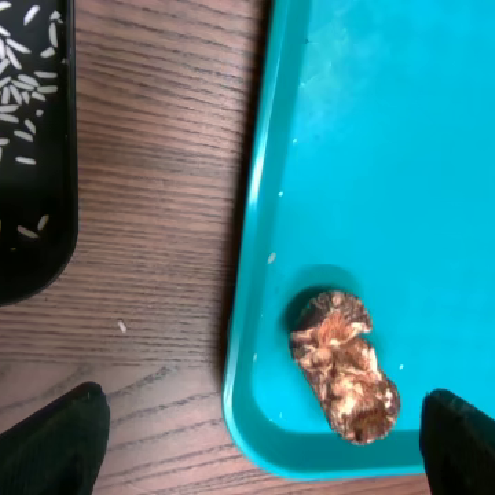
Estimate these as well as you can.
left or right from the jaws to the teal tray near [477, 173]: Right
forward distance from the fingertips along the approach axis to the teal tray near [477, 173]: 0.127 m
